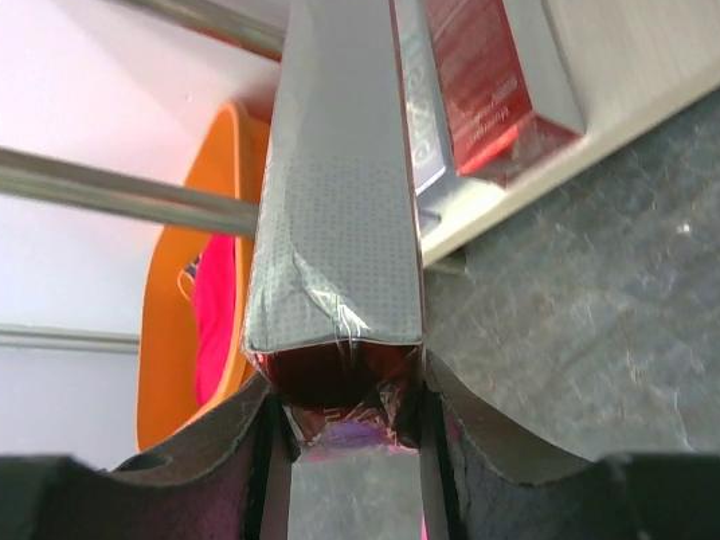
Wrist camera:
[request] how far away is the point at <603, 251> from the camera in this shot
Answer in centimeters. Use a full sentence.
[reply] The distance from the camera to the point at <603, 251> is 31.2 cm.
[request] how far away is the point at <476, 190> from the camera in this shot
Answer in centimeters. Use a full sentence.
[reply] The distance from the camera to the point at <476, 190> is 31.4 cm.
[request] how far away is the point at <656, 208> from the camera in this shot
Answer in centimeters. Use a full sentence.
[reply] The distance from the camera to the point at <656, 208> is 28.9 cm.
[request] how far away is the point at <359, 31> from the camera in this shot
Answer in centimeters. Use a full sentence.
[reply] The distance from the camera to the point at <359, 31> is 17.6 cm.
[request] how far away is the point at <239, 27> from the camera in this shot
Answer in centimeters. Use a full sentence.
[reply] The distance from the camera to the point at <239, 27> is 38.6 cm.
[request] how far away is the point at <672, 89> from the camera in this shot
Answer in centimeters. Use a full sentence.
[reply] The distance from the camera to the point at <672, 89> is 22.5 cm.
